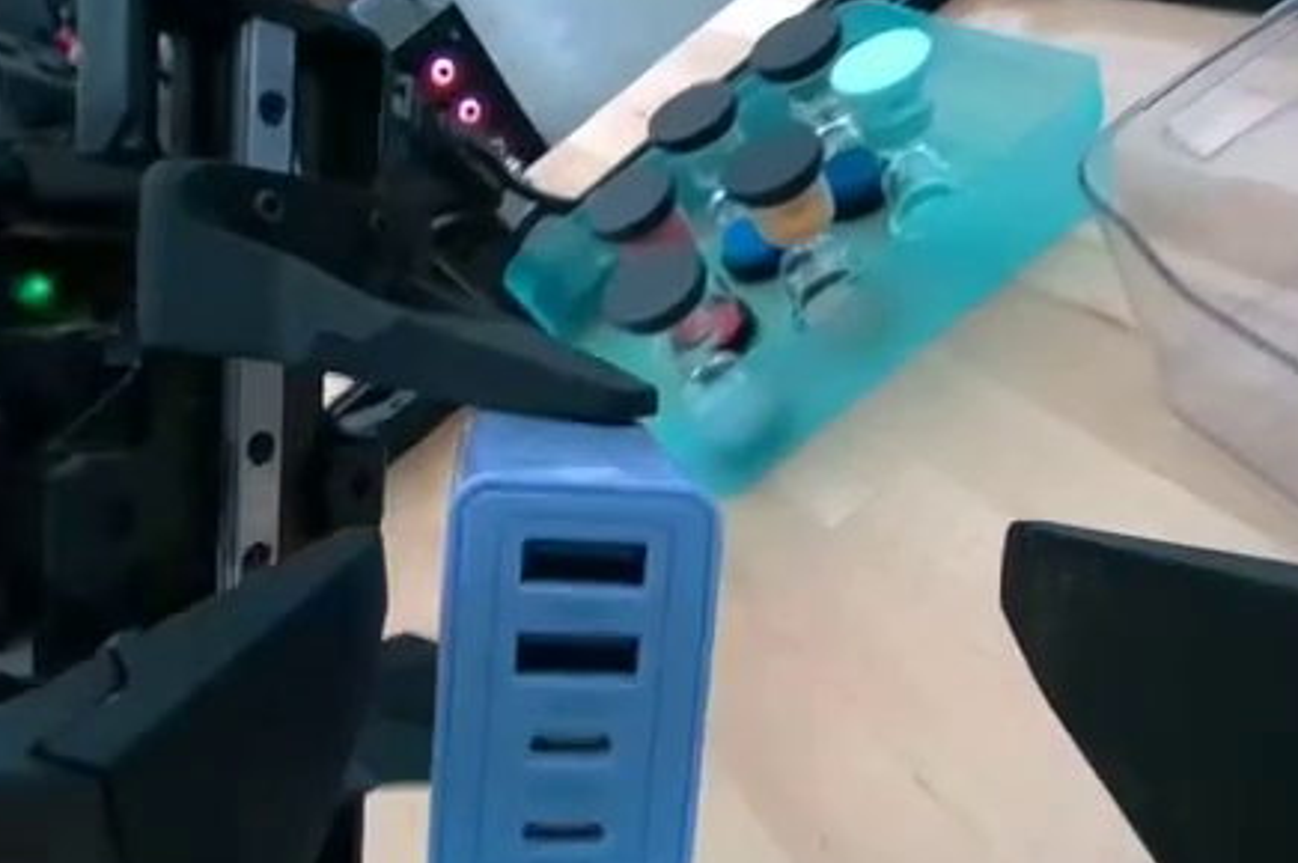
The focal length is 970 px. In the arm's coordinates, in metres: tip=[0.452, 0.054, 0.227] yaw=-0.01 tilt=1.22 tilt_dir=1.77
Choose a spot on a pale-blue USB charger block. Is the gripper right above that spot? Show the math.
Pale-blue USB charger block: at (576, 656)
Where the gripper would land: (708, 568)
Offset right in the image ≈ -0.012 m
Offset up in the image ≈ -0.013 m
Image right, in the arm's axes = (cos(yaw), sin(yaw)) = (cos(-0.01), sin(-0.01)) = (1.000, -0.010)
Image up, in the arm's axes = (-sin(yaw), cos(yaw)) = (0.010, 1.000)
Move = offset right × image right + offset up × image up = -0.012 × (1.000, -0.010) + (-0.013) × (0.010, 1.000) = (-0.012, -0.013) m
Goal = tip + move = (0.452, 0.054) + (-0.012, -0.013) = (0.440, 0.041) m
Distance to move = √((-0.012)² + (-0.013)²) = 0.018 m
Lined up (within 0.02 m)? 0.018 < 0.02, so yes
